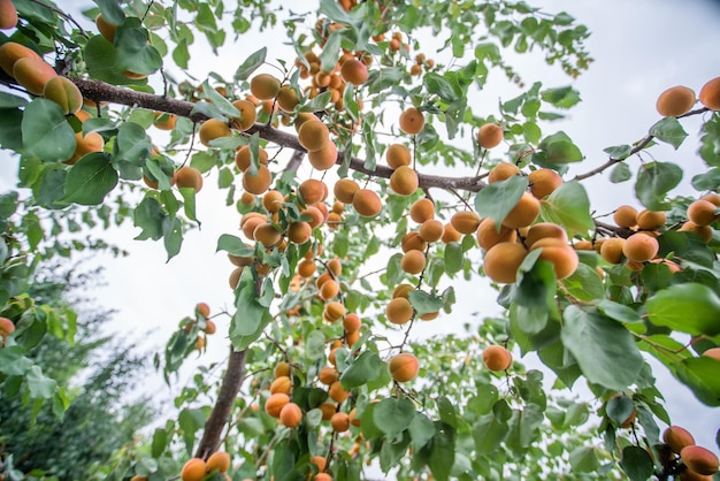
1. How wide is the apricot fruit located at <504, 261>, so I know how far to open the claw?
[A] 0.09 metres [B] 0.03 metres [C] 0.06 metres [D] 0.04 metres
[D] 0.04 metres
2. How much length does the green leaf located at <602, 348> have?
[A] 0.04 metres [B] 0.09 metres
[B] 0.09 metres
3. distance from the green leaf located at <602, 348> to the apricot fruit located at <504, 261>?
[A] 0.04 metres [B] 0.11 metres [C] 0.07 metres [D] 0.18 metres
[B] 0.11 metres
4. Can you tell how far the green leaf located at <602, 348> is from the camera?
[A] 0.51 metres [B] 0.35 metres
[B] 0.35 metres
